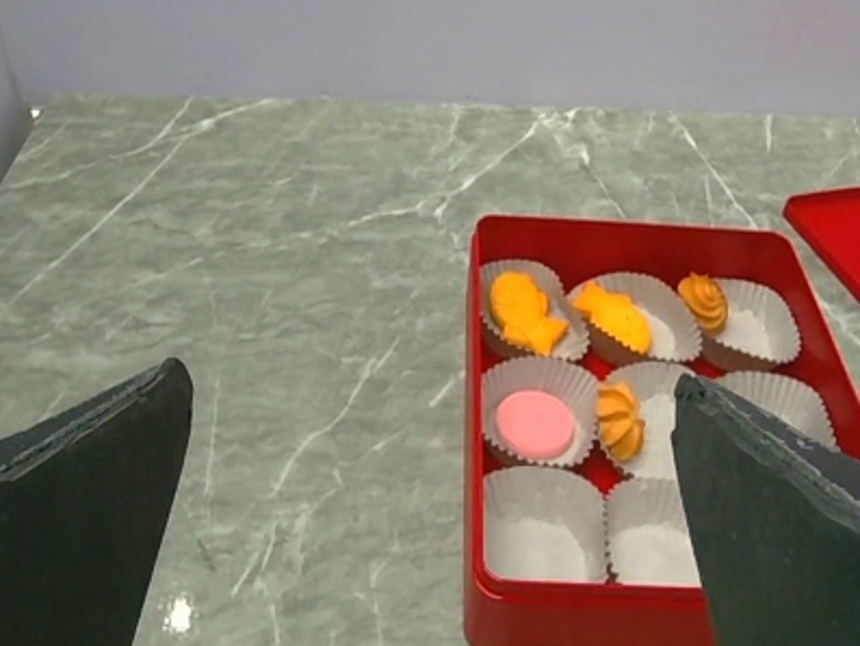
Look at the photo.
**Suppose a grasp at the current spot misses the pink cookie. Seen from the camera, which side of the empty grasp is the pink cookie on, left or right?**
right

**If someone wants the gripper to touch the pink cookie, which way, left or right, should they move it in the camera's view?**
right

